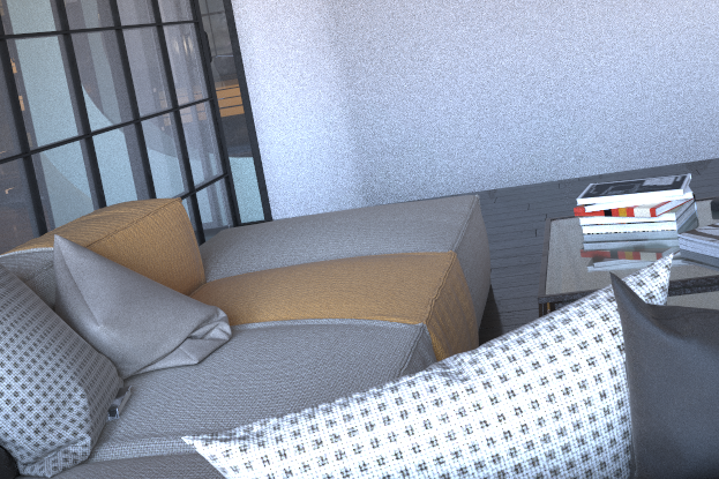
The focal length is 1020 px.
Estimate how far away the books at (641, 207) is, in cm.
265.4
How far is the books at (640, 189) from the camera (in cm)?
265.2
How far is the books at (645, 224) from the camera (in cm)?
266.5
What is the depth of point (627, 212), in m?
2.651
